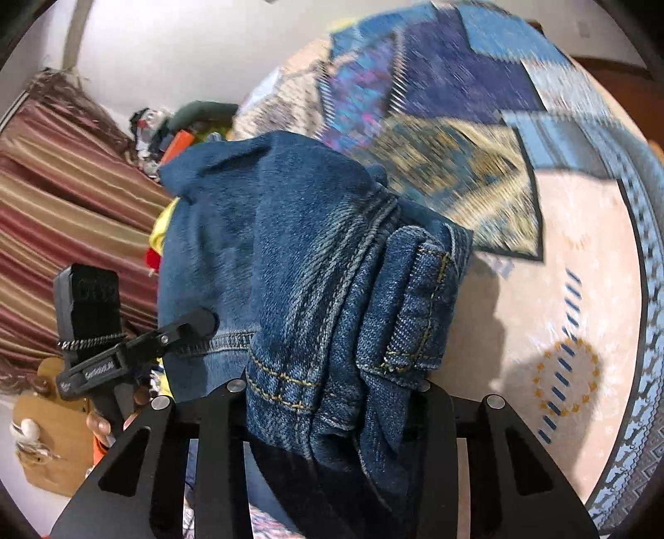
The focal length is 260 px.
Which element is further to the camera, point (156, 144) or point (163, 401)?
point (156, 144)

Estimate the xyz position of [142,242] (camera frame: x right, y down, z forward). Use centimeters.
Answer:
(-128.5, -22.3, 147.3)

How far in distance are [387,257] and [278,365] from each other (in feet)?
0.157

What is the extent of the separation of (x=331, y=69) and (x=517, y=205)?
455 millimetres

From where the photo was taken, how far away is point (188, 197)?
0.171 m

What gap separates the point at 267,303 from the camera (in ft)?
0.272

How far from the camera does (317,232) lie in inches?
3.21

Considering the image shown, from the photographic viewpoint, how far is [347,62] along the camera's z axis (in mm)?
357

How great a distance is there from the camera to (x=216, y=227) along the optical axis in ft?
0.497

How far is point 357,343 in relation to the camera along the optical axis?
75 millimetres

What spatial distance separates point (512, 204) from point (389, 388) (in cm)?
15.7

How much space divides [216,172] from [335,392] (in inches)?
5.92

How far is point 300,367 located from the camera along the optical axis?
74 millimetres

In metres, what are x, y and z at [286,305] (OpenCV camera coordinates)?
(-0.012, 0.010, 0.078)

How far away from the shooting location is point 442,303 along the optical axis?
0.080m

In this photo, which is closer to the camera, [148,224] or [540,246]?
[540,246]

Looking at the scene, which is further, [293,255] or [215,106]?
[215,106]
